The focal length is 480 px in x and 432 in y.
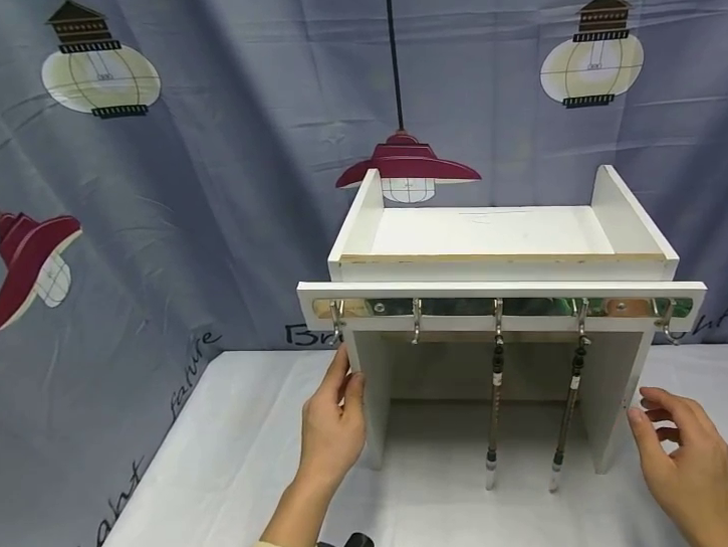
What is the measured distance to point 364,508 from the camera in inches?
25.46

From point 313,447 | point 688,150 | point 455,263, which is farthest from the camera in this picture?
point 688,150

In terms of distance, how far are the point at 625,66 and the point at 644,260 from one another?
292mm

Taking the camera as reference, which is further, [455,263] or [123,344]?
[123,344]

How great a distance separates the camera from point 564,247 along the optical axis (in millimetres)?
567

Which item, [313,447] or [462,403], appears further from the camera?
[462,403]

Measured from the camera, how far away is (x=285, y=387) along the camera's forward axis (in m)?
0.86

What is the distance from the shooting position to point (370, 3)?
20.48 inches

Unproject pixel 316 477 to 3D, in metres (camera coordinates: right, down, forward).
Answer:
(-0.044, 0.220, 0.486)

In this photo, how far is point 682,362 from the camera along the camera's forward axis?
0.76 meters

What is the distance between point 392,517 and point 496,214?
0.47 metres

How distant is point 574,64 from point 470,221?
253mm

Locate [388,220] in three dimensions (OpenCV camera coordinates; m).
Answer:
(0.035, -0.083, 0.672)

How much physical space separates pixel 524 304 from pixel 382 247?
231 mm

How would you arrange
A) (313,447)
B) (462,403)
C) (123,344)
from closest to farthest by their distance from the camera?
(313,447) → (123,344) → (462,403)

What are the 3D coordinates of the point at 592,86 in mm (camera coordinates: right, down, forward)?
(276, -252, 536)

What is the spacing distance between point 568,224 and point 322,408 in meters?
0.40

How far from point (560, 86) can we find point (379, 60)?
0.22 meters

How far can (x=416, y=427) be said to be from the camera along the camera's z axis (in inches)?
29.13

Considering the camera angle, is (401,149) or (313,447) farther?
(401,149)

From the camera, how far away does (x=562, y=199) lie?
2.110ft

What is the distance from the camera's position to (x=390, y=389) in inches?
31.77

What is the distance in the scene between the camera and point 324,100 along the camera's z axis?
1.975 feet
